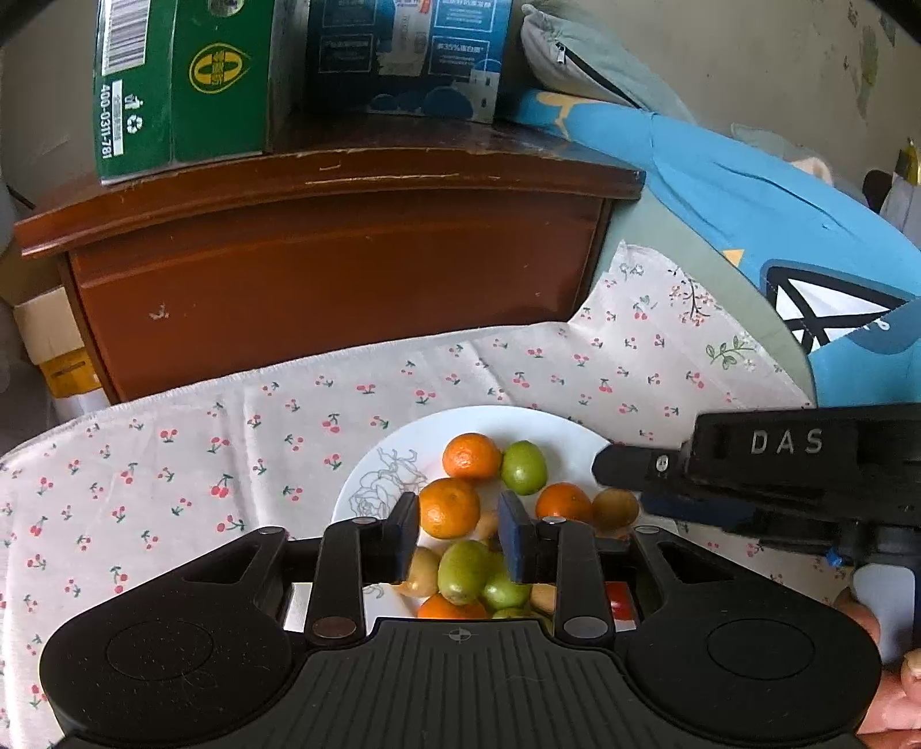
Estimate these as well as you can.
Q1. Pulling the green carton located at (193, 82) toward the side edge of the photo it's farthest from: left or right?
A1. right

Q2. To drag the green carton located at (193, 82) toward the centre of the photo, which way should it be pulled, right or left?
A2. right

